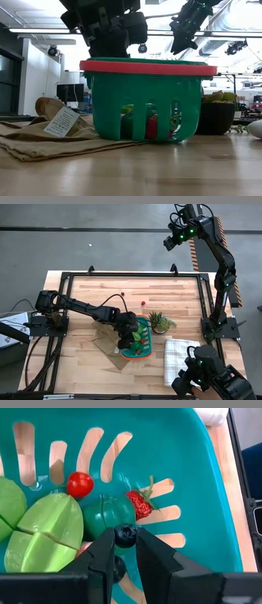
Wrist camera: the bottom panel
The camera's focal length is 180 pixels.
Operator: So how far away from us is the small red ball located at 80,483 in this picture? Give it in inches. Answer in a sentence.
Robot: In camera coordinates, the small red ball located at 80,483 has a depth of 6.5 in.
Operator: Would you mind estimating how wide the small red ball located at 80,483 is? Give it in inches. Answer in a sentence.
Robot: Side to side, the width of the small red ball located at 80,483 is about 1.0 in.
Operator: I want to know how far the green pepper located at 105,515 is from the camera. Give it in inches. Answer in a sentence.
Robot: The distance between the lens and the green pepper located at 105,515 is 5.9 in.
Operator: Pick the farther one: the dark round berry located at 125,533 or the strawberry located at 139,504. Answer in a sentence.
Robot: Between the dark round berry located at 125,533 and the strawberry located at 139,504, the greater distance from the camera belongs to the strawberry.
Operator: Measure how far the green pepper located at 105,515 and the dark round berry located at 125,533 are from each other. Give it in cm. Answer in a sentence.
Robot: A straight line from the green pepper located at 105,515 to the dark round berry located at 125,533 would be 4.8 cm long.
